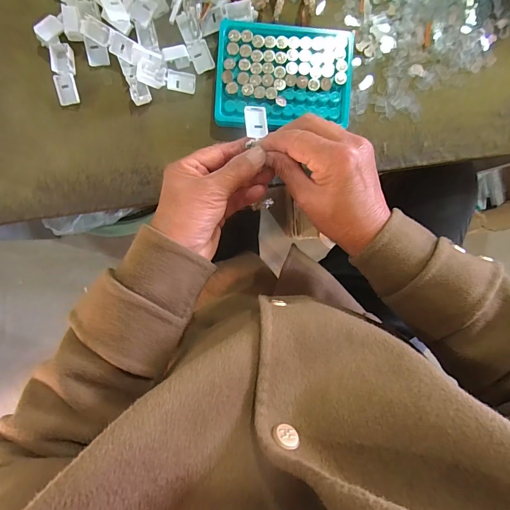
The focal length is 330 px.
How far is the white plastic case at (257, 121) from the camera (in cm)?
29.2
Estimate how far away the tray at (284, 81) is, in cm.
32.1
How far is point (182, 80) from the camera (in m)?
0.317
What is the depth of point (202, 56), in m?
0.318
